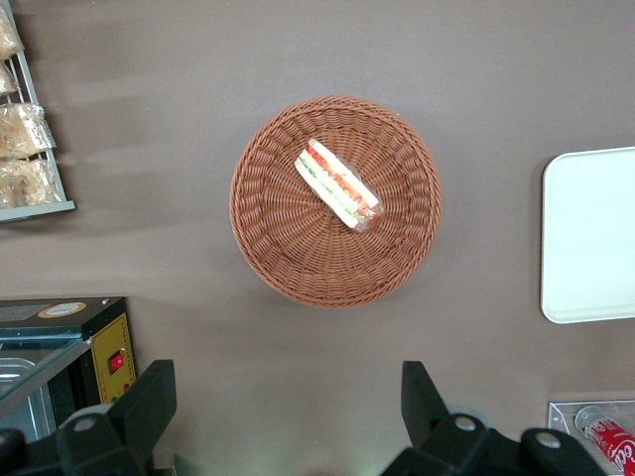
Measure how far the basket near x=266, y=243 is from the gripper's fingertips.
42.6 cm.
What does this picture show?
It shows a grey surface seen from above, with a wrapped sandwich in a round wicker basket and several other items around the edges.
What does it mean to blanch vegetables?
Boil them briefly, then cool them in ice water.
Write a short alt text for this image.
A wrapped sandwich lies in a woven basket on a grey surface.
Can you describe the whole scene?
A round brown wicker basket holding a wrapped sandwich sits near the middle of a grey surface. A rack of wrapped food and a black and yellow appliance with a red switch are on the left, while a pale tray and a red can in a clear container are on the right. Black gripper parts reach in from the bottom edge.
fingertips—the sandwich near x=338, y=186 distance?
33.9 cm.
